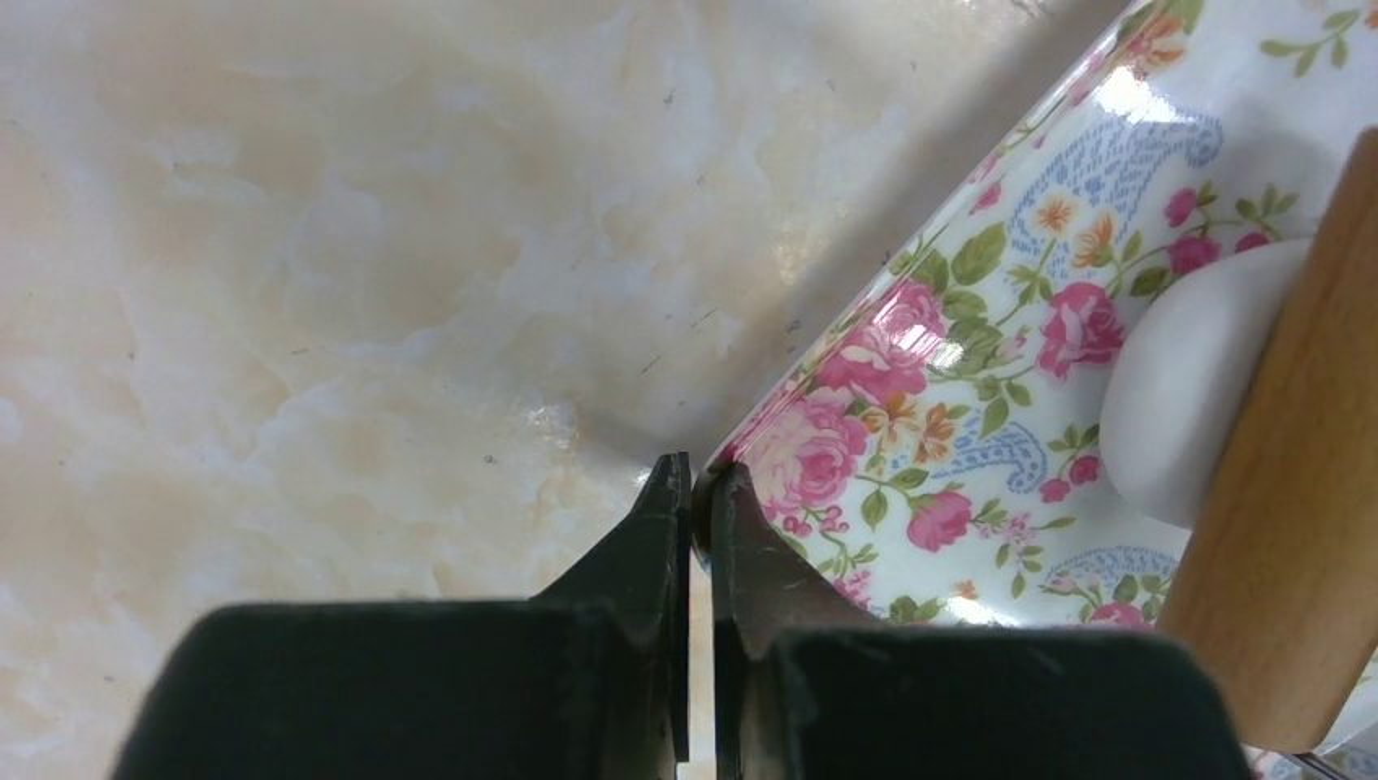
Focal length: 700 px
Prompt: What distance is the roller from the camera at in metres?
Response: 0.118 meters

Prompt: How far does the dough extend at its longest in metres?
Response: 0.053 meters

